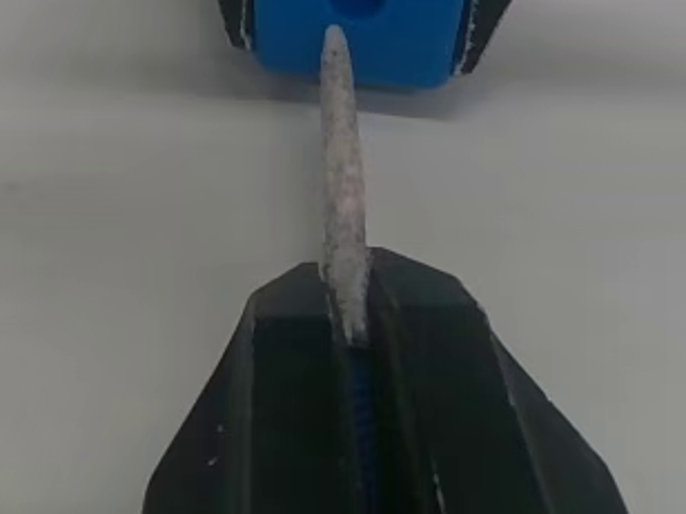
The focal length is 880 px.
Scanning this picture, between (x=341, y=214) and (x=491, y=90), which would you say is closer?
(x=341, y=214)

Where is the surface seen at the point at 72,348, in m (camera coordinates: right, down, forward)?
(-0.031, 0.011, 0.100)

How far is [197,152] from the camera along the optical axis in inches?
4.73

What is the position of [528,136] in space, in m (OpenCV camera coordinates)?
(0.026, -0.017, 0.126)

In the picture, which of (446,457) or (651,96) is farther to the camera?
(651,96)

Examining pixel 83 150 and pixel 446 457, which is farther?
pixel 83 150

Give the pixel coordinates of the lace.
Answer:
(339, 174)

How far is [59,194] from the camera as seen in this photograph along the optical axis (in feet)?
0.38

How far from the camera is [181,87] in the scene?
0.421 ft

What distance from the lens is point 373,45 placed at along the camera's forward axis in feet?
0.40

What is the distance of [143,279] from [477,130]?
0.05m

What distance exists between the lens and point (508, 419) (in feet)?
0.23

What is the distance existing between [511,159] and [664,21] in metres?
0.05

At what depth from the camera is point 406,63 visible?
0.12 m

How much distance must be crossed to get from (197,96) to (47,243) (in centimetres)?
3.3

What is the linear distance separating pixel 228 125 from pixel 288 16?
1.7cm

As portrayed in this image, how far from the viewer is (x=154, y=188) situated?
0.379ft

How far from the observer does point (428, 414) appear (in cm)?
6.8
